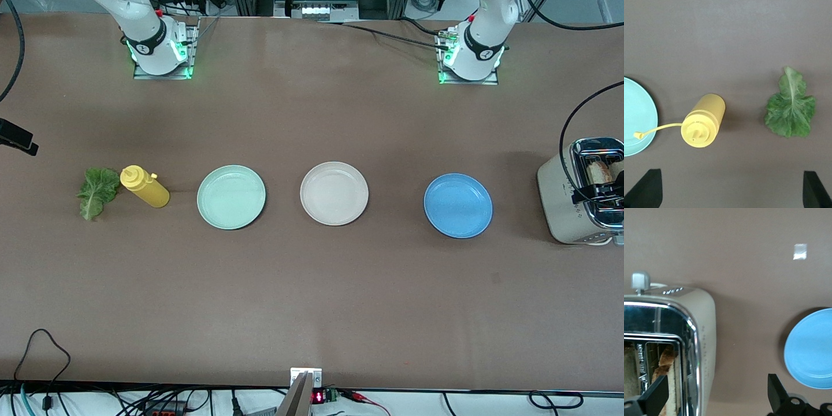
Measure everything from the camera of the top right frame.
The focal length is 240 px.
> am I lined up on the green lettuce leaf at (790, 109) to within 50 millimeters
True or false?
false
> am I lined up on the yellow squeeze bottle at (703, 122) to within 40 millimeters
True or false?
false
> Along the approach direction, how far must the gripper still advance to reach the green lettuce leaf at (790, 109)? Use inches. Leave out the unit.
15.3
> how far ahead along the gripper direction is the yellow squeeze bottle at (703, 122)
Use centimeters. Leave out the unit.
24.2
